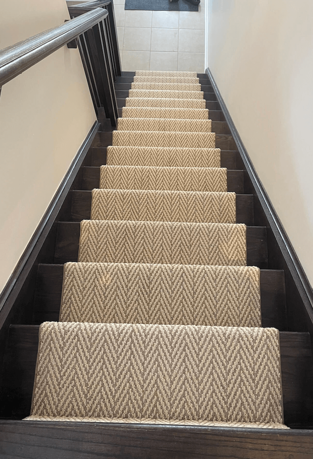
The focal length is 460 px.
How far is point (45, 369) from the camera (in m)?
1.52
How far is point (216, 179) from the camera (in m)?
2.64
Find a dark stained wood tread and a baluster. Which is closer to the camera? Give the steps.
Dark stained wood tread: at (56, 277), depth ~ 184.6 cm
Baluster: at (106, 71), depth ~ 280.2 cm
Compare the depths: 184.6 < 280.2
Answer: dark stained wood tread
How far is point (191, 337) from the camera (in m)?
1.56
